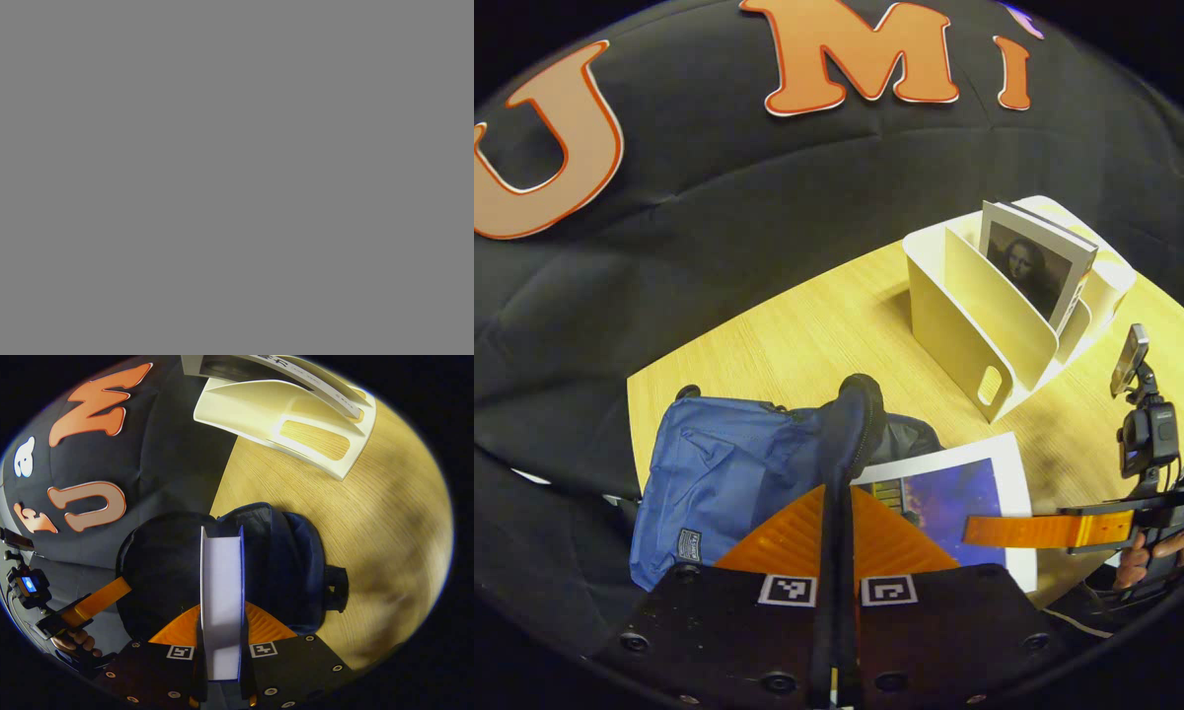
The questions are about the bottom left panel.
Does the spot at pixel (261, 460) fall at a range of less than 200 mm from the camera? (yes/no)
No.
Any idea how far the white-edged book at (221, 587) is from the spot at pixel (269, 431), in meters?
Approximately 0.356 m.
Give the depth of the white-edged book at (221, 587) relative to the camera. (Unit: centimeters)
Roughly 11.5 cm from the viewpoint.
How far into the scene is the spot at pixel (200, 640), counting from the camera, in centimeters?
The depth is 7.5 cm.
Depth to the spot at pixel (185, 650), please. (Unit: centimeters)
Its depth is about 5.6 cm.
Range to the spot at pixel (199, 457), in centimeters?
Around 50.8 cm.
